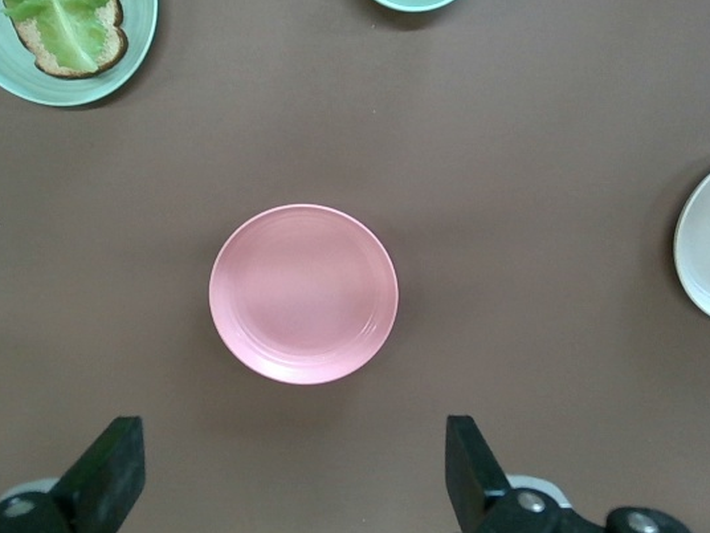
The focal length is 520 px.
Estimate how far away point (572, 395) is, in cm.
58.7
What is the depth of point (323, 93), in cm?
51.9
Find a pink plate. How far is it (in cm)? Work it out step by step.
Location: (302, 281)
Edges: (238, 229), (369, 360)
Size in pixels = √((369 − 238)² + (360 − 229)²) = 185 px
Actual size ≈ 19.8 cm
Depth = focal length × actual size / size in pixels = 520 × 19.8 / 185 = 55.7 cm
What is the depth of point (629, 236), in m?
0.55
